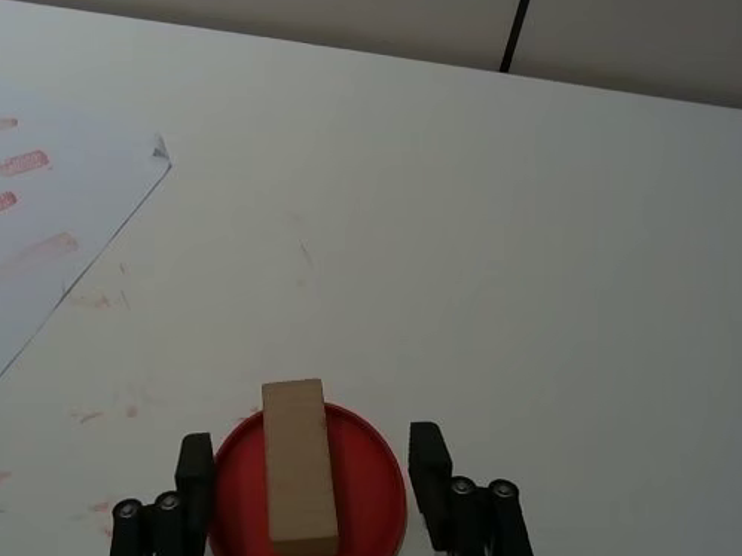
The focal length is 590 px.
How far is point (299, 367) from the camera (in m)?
0.220
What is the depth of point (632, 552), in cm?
17.9
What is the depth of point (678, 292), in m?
0.231
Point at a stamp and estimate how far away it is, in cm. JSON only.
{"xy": [298, 466], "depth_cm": 17.2}
